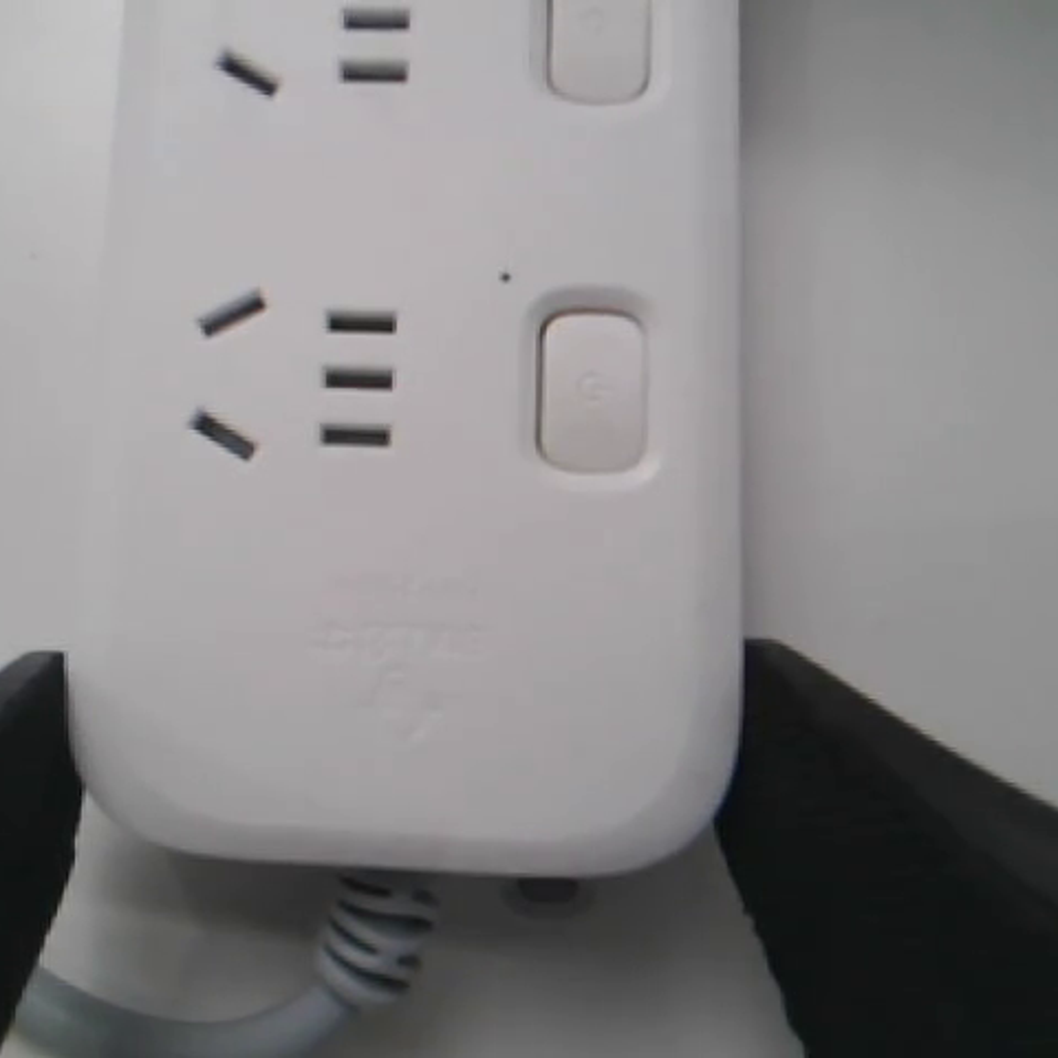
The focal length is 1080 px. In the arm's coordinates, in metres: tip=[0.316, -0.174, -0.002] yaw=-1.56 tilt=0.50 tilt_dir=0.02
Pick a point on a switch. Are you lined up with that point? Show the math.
Switch: at (591, 351)
Going straight down, the gripper lands at: (403, 769)
Offset right in the image ≈ 0.019 m
Offset up in the image ≈ 0.044 m
Image right, in the arm's axes = (cos(yaw), sin(yaw)) = (cos(-1.56), sin(-1.56)) = (0.011, -1.000)
Image up, in the arm's axes = (-sin(yaw), cos(yaw)) = (1.000, 0.011)
Move = offset right × image right + offset up × image up = 0.019 × (0.011, -1.000) + 0.044 × (1.000, 0.011) = (0.044, -0.019) m
Goal = tip + move = (0.316, -0.174) + (0.044, -0.019) = (0.360, -0.193) m
Length of the move = √(0.044² + (-0.019)²) = 0.048 m
Lined up (within 0.02 m)? 0.048 ≥ 0.02, so no
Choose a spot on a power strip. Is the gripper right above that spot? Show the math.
Power strip: at (415, 538)
Going straight down, the gripper lands at: (403, 769)
Offset right in the image ≈ 0.001 m
Offset up in the image ≈ 0.024 m
Image right, in the arm's axes = (cos(yaw), sin(yaw)) = (cos(-1.56), sin(-1.56)) = (0.011, -1.000)
Image up, in the arm's axes = (-sin(yaw), cos(yaw)) = (1.000, 0.011)
Move = offset right × image right + offset up × image up = 0.001 × (0.011, -1.000) + 0.024 × (1.000, 0.011) = (0.024, -0.001) m
Goal = tip + move = (0.316, -0.174) + (0.024, -0.001) = (0.340, -0.175) m
Length of the move = √(0.024² + (-0.001)²) = 0.024 m
Lined up (within 0.02 m)? 0.024 ≥ 0.02, so no
